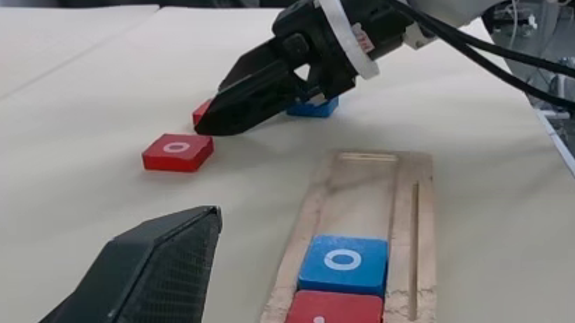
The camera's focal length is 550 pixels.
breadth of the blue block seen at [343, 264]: 3 centimeters.
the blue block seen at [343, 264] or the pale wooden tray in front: The blue block.
